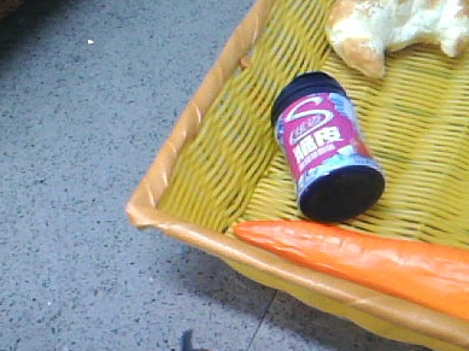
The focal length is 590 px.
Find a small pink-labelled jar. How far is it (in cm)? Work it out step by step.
Pixel: (327, 151)
Edge pixels: (293, 82), (353, 217)
Apparent size = sqrt((353 - 293)^2 + (217 - 82)^2) = 148 px
True size ≈ 8.7 cm
Depth = focal length * true size / apparent size = 590 * 8.7 / 148 = 34.7 cm
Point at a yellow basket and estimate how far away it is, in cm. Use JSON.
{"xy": [199, 156], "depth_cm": 32.3}
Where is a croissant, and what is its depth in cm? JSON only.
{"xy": [399, 11], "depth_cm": 40.9}
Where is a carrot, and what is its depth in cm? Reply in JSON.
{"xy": [382, 265], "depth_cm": 29.3}
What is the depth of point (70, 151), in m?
0.40
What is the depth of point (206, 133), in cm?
32.8
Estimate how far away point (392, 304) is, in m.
0.25
